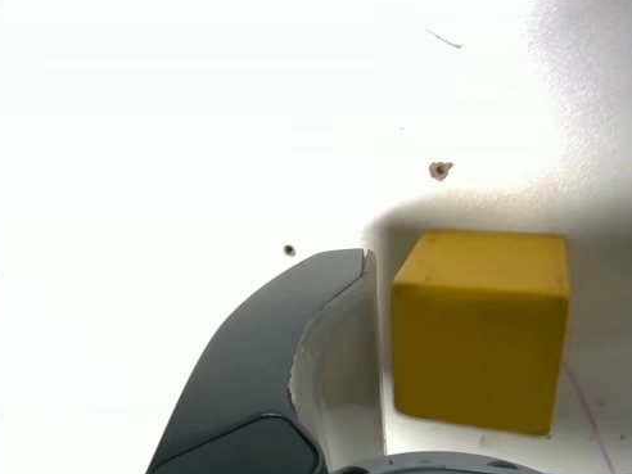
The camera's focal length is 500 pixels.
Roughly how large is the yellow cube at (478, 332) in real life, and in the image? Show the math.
True size ≈ 5.3 cm
Edges: (474, 425), (483, 233)
Size in pixels = √((483 − 474)² + (425 − 233)²) = 192 px
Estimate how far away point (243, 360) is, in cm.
8.5
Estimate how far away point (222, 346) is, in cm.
8.9
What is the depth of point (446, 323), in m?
0.12
